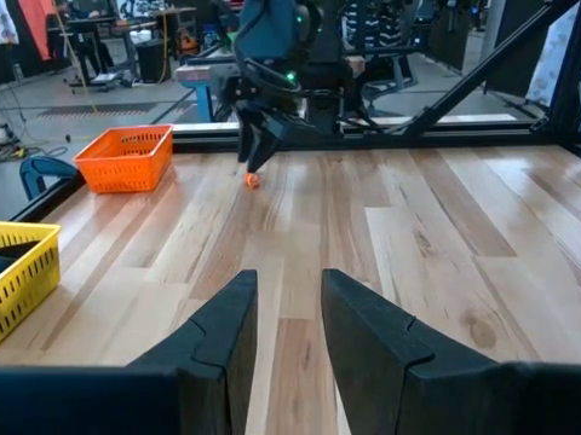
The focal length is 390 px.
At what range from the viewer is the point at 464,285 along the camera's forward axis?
0.351 m

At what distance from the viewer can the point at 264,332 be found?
1.004 ft

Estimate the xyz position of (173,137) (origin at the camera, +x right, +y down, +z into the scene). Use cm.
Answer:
(-21.5, -14.8, 70.6)

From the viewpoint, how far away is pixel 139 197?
1.729 ft

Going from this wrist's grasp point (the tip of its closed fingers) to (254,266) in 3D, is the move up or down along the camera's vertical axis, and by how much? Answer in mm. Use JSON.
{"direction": "down", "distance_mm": 28}

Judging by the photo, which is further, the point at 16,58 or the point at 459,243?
the point at 16,58

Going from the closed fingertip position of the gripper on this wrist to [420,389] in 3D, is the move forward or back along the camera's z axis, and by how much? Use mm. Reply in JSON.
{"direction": "back", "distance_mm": 53}

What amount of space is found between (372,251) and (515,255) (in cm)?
13.2

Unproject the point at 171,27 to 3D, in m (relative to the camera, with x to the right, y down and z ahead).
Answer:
(-1.597, -2.551, 5.125)

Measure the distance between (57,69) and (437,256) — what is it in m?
6.091

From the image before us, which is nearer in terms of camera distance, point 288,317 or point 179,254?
point 288,317

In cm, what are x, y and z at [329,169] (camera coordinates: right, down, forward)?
(5.7, -7.0, 58.7)

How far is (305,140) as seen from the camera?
0.662 metres

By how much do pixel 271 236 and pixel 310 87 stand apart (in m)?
0.290

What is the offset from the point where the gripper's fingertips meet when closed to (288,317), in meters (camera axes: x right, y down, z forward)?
(-0.003, 0.062, 0.211)

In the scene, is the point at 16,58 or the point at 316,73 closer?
the point at 316,73

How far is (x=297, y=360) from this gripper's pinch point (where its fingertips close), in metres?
0.191

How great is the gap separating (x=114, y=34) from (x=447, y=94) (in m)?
5.337

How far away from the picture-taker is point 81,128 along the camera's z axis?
380.2 cm

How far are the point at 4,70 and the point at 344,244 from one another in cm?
564.0

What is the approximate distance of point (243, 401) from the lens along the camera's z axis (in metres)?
0.076

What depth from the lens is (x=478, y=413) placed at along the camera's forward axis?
0.149ft

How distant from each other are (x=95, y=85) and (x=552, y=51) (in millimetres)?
4995

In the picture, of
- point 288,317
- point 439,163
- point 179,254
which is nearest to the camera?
point 288,317

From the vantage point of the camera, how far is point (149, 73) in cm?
514.3

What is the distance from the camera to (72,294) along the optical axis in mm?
349

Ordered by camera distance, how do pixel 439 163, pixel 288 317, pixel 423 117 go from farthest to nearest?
1. pixel 423 117
2. pixel 439 163
3. pixel 288 317
